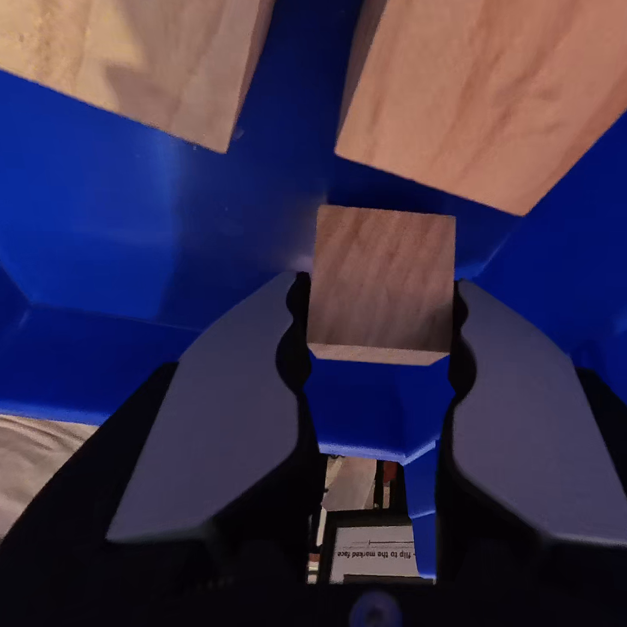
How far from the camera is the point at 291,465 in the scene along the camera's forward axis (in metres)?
0.071

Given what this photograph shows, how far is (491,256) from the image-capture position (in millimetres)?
150

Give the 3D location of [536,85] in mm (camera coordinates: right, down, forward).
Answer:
(32, -32, 58)

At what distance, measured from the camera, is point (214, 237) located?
164mm

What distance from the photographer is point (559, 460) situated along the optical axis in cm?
6.6

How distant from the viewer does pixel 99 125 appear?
131 mm

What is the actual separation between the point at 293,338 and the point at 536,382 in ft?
0.173

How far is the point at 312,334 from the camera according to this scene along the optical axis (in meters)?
0.116

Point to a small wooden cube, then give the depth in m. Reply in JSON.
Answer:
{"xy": [381, 274], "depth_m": 0.117}

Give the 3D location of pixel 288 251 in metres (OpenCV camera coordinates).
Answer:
(-0.007, -0.022, 0.165)

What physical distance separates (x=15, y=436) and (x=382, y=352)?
1.634 feet

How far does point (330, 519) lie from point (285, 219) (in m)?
0.682

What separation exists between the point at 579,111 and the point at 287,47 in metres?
0.068

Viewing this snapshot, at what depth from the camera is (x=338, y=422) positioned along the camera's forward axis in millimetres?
222

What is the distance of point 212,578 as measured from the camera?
67 millimetres

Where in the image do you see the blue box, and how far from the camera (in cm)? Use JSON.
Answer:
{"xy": [81, 234], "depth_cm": 17.5}
